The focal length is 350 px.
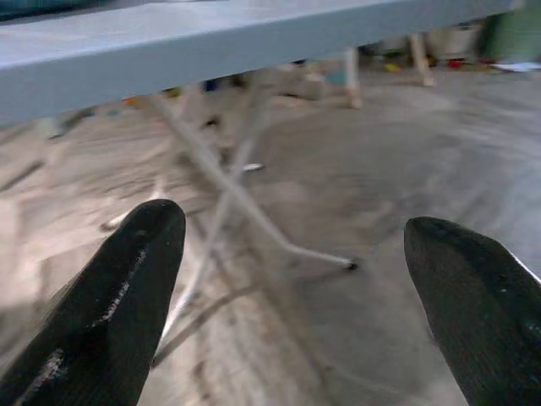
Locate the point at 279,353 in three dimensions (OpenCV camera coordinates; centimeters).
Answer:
(1.1, 36.1, 82.3)

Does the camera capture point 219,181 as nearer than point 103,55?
No

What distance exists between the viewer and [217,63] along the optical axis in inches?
11.61

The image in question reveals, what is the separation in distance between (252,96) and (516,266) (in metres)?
0.610

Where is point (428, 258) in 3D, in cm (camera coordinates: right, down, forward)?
(4.0, 1.4, 8.8)

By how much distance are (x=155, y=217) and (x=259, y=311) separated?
0.862 metres

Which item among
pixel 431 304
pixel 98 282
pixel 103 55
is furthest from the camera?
pixel 103 55

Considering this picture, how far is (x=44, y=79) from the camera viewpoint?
0.769 feet

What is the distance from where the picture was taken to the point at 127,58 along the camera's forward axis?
10.05 inches

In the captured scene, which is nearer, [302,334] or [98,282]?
[98,282]

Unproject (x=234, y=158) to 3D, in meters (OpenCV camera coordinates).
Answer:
(-0.081, -0.090, 0.693)

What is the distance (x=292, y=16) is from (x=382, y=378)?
78.9 centimetres

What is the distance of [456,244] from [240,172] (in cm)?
63.7

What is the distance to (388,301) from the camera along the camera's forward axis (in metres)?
0.916

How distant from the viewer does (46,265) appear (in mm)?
1017

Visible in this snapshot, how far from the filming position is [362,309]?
899 millimetres

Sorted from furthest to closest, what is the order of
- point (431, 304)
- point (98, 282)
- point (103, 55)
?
point (103, 55), point (431, 304), point (98, 282)

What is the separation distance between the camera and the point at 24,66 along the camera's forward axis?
22.4 centimetres

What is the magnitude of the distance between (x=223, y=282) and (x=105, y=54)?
79.1cm

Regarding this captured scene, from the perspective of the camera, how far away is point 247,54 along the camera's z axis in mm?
304

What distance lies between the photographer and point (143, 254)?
7.0 cm

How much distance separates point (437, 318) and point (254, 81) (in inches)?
23.10

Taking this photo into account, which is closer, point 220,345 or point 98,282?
point 98,282
